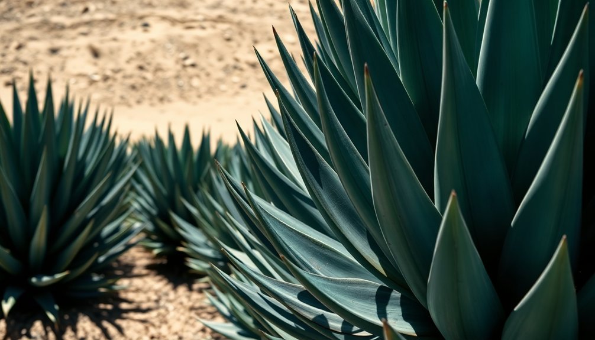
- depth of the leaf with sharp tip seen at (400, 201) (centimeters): 137
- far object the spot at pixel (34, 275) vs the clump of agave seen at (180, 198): clump of agave seen at (180, 198)
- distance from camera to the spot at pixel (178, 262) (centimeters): 315
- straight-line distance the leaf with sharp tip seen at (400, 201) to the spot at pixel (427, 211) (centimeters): 4
